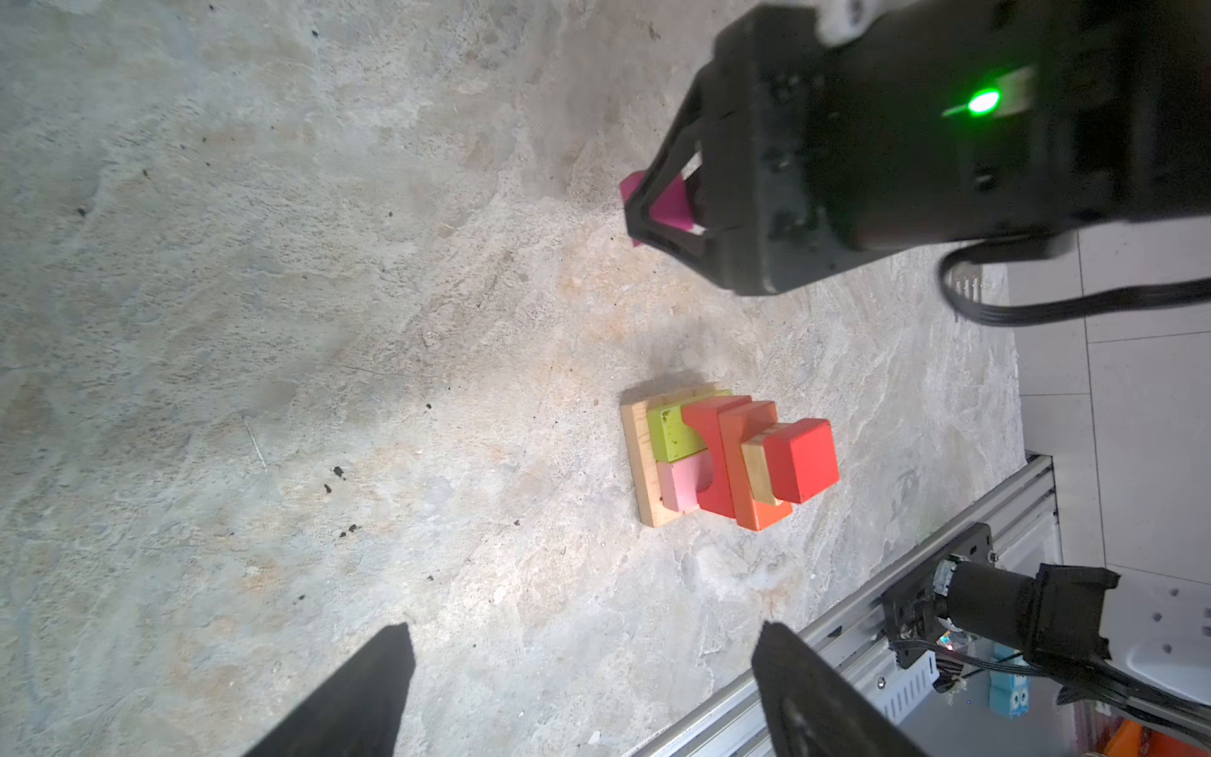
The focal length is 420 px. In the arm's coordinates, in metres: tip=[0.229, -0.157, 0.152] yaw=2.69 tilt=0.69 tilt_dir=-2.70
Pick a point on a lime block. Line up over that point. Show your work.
Lime block: at (672, 433)
Where the gripper would land: (451, 520)
Offset right in the image ≈ 0.122 m
Offset up in the image ≈ 0.042 m
Image right, in the arm's axes = (cos(yaw), sin(yaw)) = (cos(2.69), sin(2.69)) = (-0.900, 0.436)
Image up, in the arm's axes = (-sin(yaw), cos(yaw)) = (-0.436, -0.900)
Move = offset right × image right + offset up × image up = 0.122 × (-0.900, 0.436) + 0.042 × (-0.436, -0.900) = (-0.128, 0.015) m
Goal = tip + move = (0.229, -0.157) + (-0.128, 0.015) = (0.101, -0.142) m
Distance to move = √((-0.128)² + 0.015²) = 0.129 m
Lined up already (within 0.02 m)? 0.129 ≥ 0.02, so no
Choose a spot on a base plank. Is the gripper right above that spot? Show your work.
Base plank: at (639, 458)
Where the gripper would land: (451, 520)
Offset right in the image ≈ 0.111 m
Offset up in the image ≈ 0.028 m
Image right, in the arm's axes = (cos(yaw), sin(yaw)) = (cos(2.69), sin(2.69)) = (-0.900, 0.436)
Image up, in the arm's axes = (-sin(yaw), cos(yaw)) = (-0.436, -0.900)
Move = offset right × image right + offset up × image up = 0.111 × (-0.900, 0.436) + 0.028 × (-0.436, -0.900) = (-0.112, 0.023) m
Goal = tip + move = (0.229, -0.157) + (-0.112, 0.023) = (0.117, -0.134) m
Distance to move = √((-0.112)² + 0.023²) = 0.114 m
Lined up (within 0.02 m)? 0.114 ≥ 0.02, so no
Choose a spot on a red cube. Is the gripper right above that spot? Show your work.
Red cube: at (801, 458)
Where the gripper would land: (451, 520)
Offset right in the image ≈ 0.135 m
Offset up in the image ≈ 0.032 m
Image right, in the arm's axes = (cos(yaw), sin(yaw)) = (cos(2.69), sin(2.69)) = (-0.900, 0.436)
Image up, in the arm's axes = (-sin(yaw), cos(yaw)) = (-0.436, -0.900)
Move = offset right × image right + offset up × image up = 0.135 × (-0.900, 0.436) + 0.032 × (-0.436, -0.900) = (-0.135, 0.030) m
Goal = tip + move = (0.229, -0.157) + (-0.135, 0.030) = (0.094, -0.127) m
Distance to move = √((-0.135)² + 0.030²) = 0.138 m
Lined up (within 0.02 m)? 0.138 ≥ 0.02, so no
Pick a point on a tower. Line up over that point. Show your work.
Tower: at (721, 458)
Where the gripper would land: (451, 520)
Offset right in the image ≈ 0.132 m
Offset up in the image ≈ 0.030 m
Image right, in the arm's axes = (cos(yaw), sin(yaw)) = (cos(2.69), sin(2.69)) = (-0.900, 0.436)
Image up, in the arm's axes = (-sin(yaw), cos(yaw)) = (-0.436, -0.900)
Move = offset right × image right + offset up × image up = 0.132 × (-0.900, 0.436) + 0.030 × (-0.436, -0.900) = (-0.132, 0.031) m
Goal = tip + move = (0.229, -0.157) + (-0.132, 0.031) = (0.097, -0.126) m
Distance to move = √((-0.132)² + 0.031²) = 0.136 m
Lined up already (within 0.02 m)? 0.136 ≥ 0.02, so no
